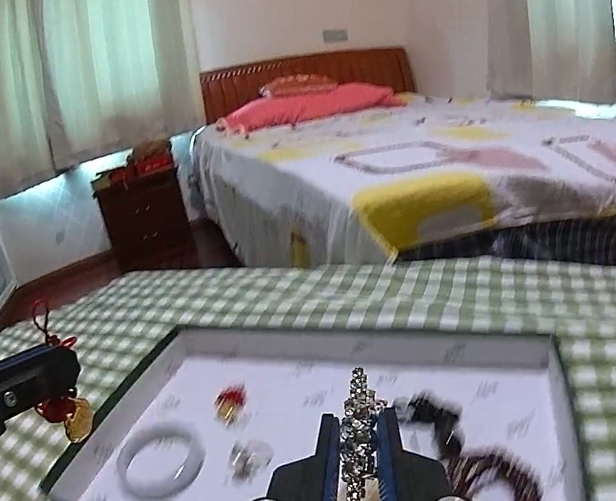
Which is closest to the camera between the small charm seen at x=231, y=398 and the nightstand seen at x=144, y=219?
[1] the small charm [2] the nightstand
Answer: 1
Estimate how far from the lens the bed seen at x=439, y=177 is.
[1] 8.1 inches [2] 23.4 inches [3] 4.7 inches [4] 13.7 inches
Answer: 2
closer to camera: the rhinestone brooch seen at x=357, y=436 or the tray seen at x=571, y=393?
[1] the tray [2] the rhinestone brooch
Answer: 2
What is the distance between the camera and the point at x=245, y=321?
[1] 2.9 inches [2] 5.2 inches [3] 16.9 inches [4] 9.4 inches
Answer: 3
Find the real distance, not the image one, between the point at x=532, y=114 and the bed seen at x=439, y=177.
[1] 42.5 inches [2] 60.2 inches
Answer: 1
